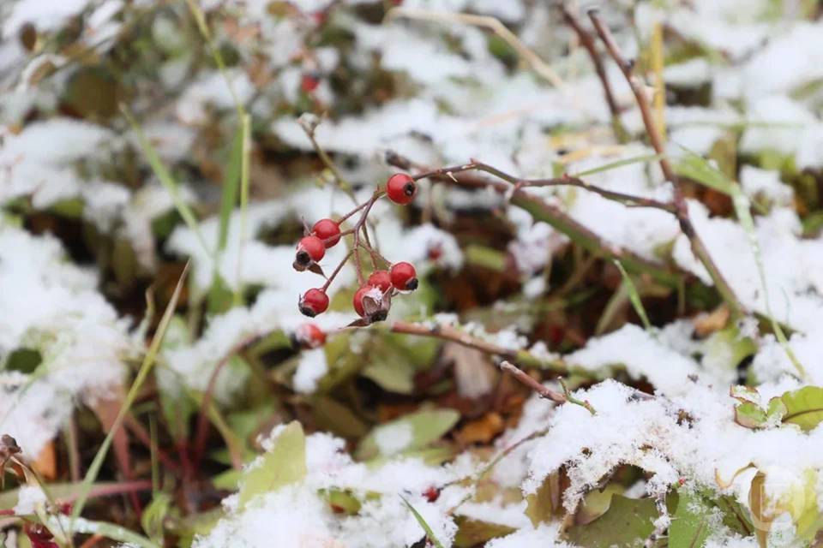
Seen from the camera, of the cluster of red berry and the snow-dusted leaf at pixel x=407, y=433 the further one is the snow-dusted leaf.
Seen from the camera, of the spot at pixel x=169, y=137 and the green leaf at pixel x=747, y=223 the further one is the spot at pixel x=169, y=137.
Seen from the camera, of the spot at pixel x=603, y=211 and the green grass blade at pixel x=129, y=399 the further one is the spot at pixel x=603, y=211.
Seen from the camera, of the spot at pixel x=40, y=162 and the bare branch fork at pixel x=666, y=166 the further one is the spot at pixel x=40, y=162.
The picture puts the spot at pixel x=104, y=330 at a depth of 14 inches.
